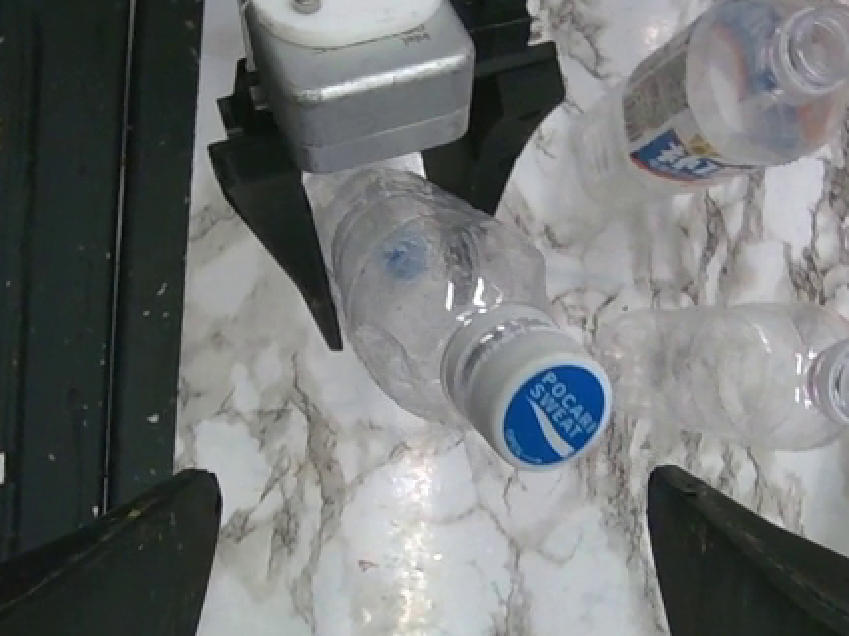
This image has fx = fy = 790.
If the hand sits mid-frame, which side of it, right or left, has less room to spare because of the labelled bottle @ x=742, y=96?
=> right
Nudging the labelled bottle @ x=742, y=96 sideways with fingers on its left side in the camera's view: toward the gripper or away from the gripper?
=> away from the gripper
